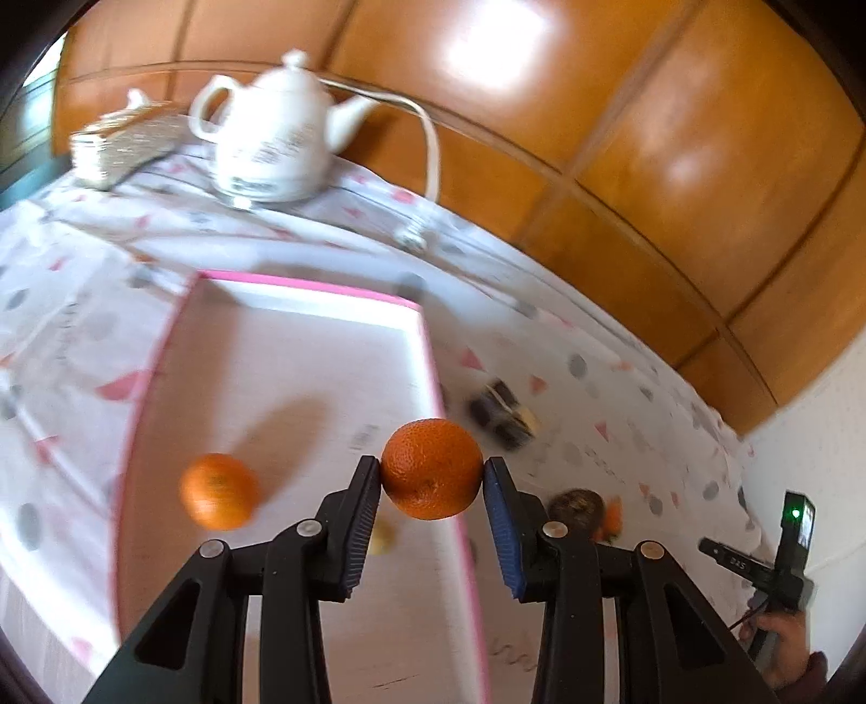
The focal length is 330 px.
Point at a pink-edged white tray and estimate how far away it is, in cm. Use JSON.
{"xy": [293, 377], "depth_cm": 22.3}
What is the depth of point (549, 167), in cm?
36.7
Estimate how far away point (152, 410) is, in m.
0.15
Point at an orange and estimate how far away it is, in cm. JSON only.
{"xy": [431, 460], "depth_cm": 11.0}
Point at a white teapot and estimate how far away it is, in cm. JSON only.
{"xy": [277, 138], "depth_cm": 26.4}
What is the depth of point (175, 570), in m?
0.12
